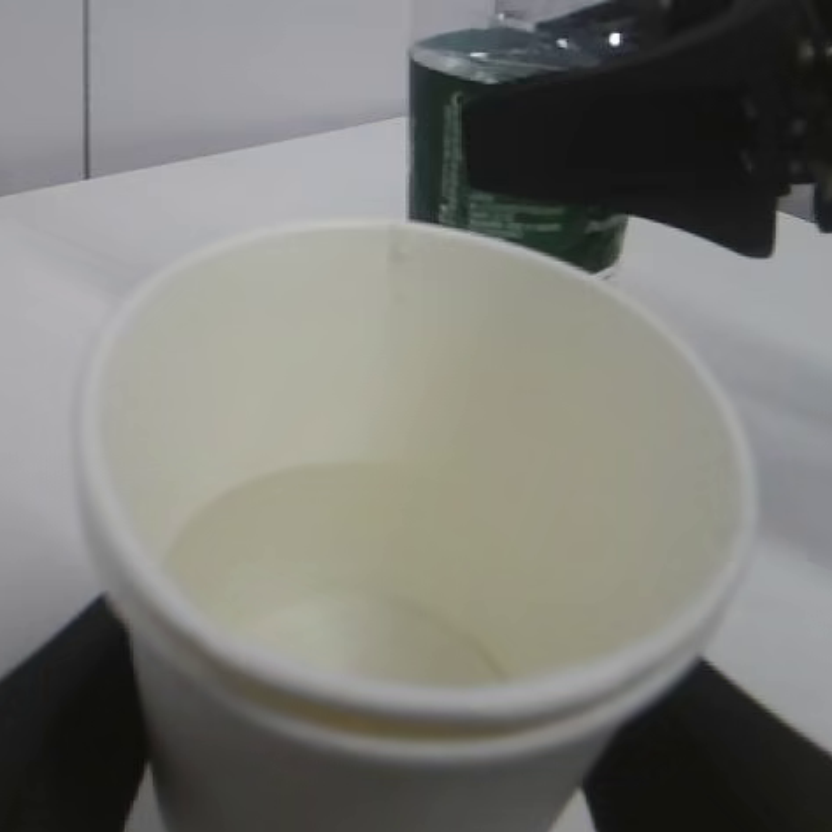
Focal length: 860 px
finger alignment to the cup near (411, 529)	right: 0.6 centimetres, up: 0.3 centimetres
the cup near (411, 529) depth from viewpoint	13.8 centimetres
